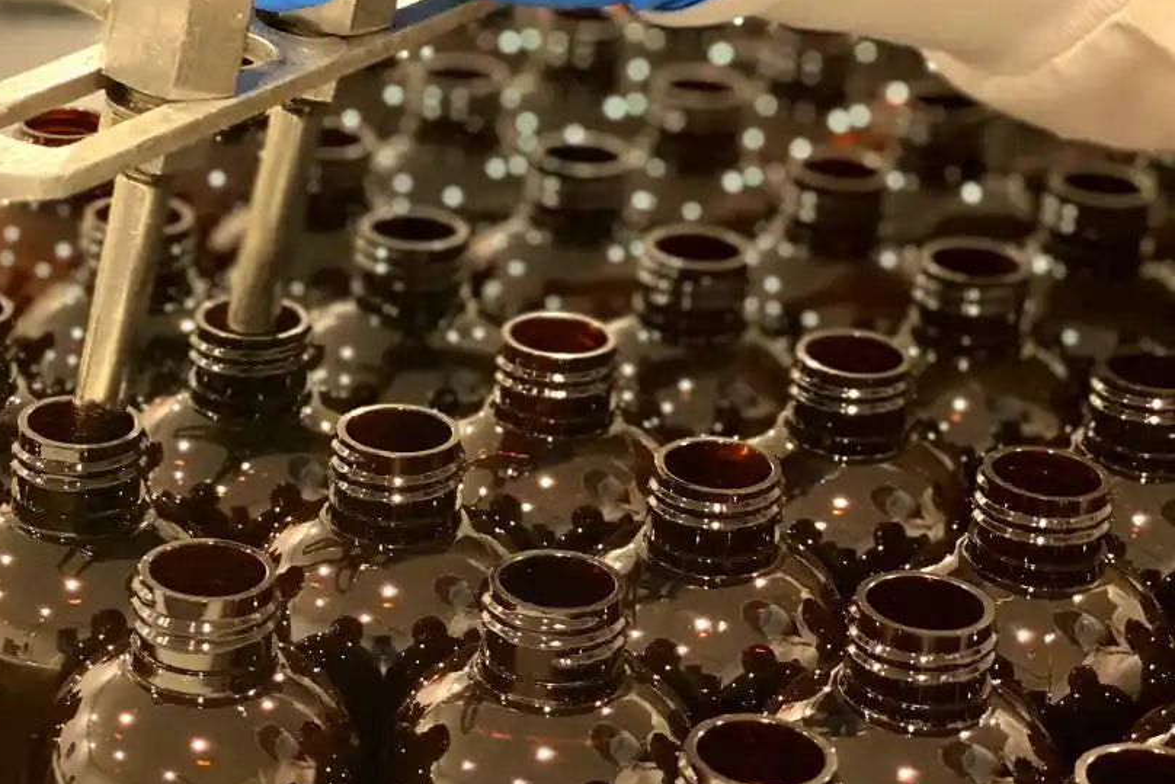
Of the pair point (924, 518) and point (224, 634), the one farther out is point (924, 518).
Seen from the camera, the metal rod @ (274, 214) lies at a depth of 77 centimetres.
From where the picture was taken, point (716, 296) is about 83 centimetres away.
